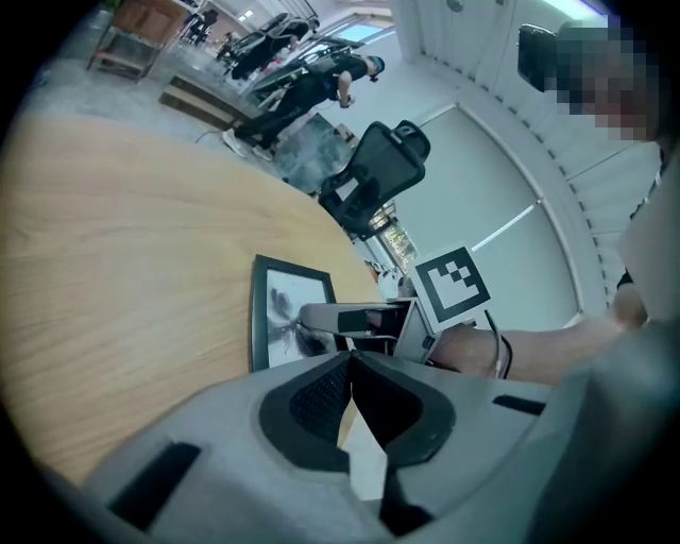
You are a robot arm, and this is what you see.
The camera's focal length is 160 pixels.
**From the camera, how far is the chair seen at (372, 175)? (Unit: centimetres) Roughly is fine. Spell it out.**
ninety-four centimetres

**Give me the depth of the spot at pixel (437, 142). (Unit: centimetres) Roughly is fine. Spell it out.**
one hundred fifty-three centimetres

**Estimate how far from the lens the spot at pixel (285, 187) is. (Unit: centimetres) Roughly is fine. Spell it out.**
thirty-eight centimetres

